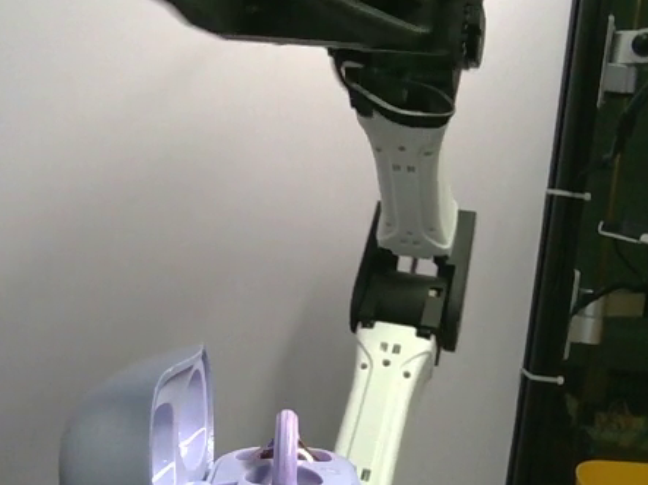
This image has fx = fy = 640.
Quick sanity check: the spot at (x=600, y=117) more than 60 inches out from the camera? No
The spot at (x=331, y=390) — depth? Estimated at 71.7 centimetres.
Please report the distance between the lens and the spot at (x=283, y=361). Looks like 70.8 centimetres.
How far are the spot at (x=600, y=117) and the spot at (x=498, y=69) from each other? That's roughly 12.0 centimetres.
